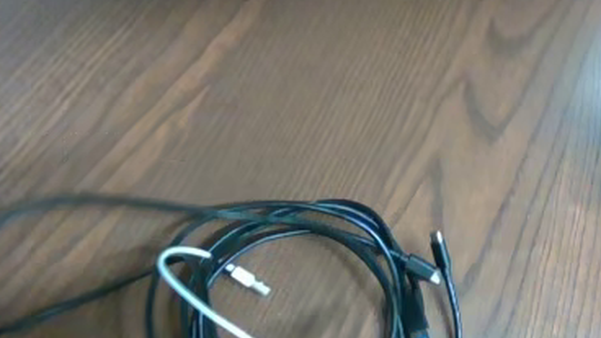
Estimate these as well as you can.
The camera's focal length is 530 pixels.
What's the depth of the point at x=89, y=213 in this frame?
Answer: 14.3 in
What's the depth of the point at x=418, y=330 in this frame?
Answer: 13.1 in
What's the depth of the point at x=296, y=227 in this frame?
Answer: 14.6 in
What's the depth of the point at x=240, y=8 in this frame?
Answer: 18.0 in
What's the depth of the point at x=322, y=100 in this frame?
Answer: 16.6 in
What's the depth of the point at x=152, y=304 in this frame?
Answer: 13.4 in
